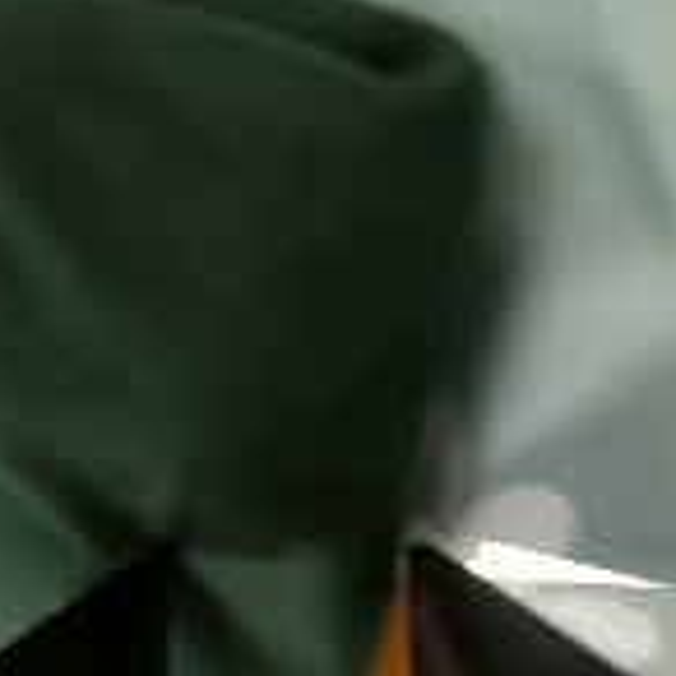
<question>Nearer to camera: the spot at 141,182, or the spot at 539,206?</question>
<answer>The spot at 539,206</answer>
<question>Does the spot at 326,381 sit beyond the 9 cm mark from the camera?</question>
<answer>Yes</answer>
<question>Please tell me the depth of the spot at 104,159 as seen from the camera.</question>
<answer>17 cm</answer>
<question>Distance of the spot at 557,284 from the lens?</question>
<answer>14 cm</answer>
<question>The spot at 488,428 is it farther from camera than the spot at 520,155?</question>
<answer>Yes</answer>
